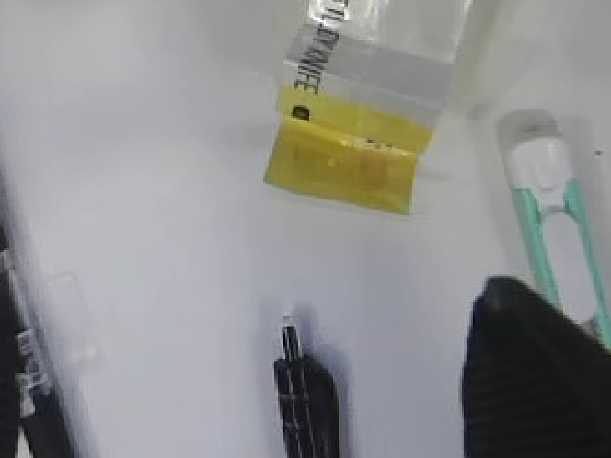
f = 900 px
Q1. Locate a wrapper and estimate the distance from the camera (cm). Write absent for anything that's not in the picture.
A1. [367, 87], 21.0 cm

